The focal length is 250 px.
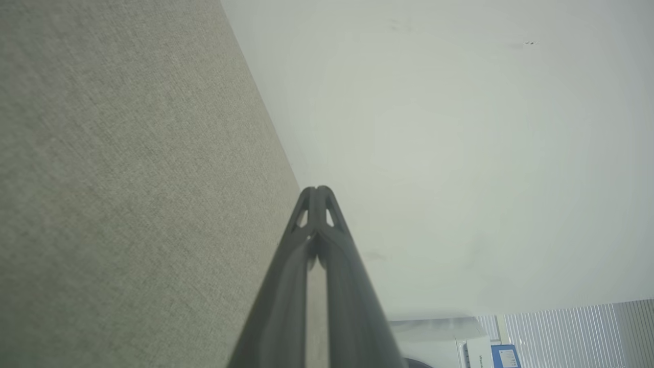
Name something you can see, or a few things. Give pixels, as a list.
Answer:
- white appliance (449, 342)

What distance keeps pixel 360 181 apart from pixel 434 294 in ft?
2.12

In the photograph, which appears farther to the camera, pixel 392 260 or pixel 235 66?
pixel 392 260

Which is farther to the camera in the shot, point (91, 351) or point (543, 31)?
point (543, 31)

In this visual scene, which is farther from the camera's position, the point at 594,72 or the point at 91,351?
the point at 594,72

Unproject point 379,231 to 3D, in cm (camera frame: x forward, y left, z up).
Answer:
(83.6, -18.0, -19.0)

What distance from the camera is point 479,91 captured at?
561mm

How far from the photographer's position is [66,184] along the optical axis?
0.398 ft

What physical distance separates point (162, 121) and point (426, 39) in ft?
1.70

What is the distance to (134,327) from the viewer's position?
14.4 cm

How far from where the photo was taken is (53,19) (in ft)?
0.41

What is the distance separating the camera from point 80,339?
0.386 feet

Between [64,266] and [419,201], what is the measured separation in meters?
0.76

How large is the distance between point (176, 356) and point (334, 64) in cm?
54.0

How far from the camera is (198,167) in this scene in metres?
0.22

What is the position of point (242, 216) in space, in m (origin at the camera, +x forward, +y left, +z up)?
(0.267, 0.089, -0.045)

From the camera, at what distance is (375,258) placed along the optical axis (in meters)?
0.92

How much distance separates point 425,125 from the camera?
61.4 cm
